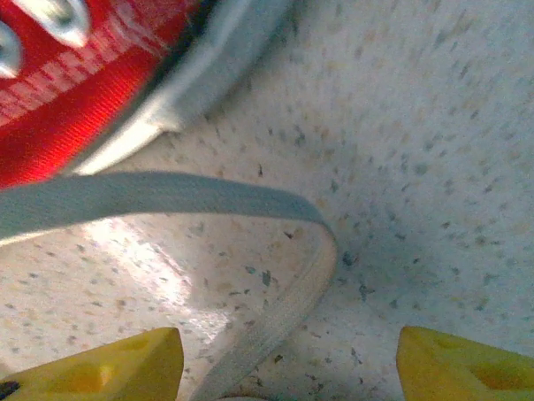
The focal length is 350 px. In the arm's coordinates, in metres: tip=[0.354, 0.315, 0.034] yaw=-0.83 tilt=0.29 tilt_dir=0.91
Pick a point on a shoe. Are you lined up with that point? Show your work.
Shoe: at (97, 80)
Going straight down, the gripper lands at: (292, 310)
Gap right in the picture ≈ -0.035 m
Gap up in the picture ≈ 0.066 m
Picture right, in the arm's axes = (cos(yaw), sin(yaw)) = (cos(-0.83), sin(-0.83)) = (0.675, -0.738)
Picture up, in the arm's axes = (-sin(yaw), cos(yaw)) = (0.738, 0.675)
Move = gap right × picture right + gap up × picture up = -0.035 × (0.675, -0.738) + 0.066 × (0.738, 0.675) = (0.025, 0.070) m
New position = tip + move = (0.354, 0.315) + (0.025, 0.070) = (0.379, 0.385) m
Distance to move = √(0.025² + 0.070²) = 0.074 m
Lined up (within 0.02 m)? 0.074 ≥ 0.02, so no
